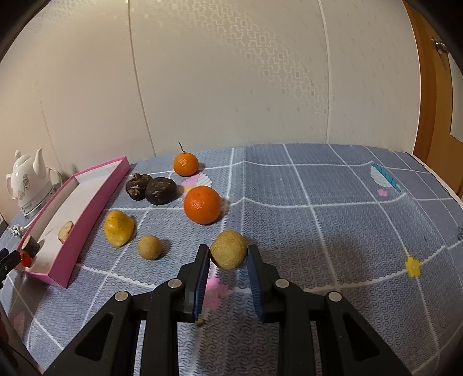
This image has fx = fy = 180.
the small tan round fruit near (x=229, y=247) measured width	2 cm
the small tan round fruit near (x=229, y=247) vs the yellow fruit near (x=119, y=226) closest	the small tan round fruit
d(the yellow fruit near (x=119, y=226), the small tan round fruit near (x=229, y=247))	13 cm
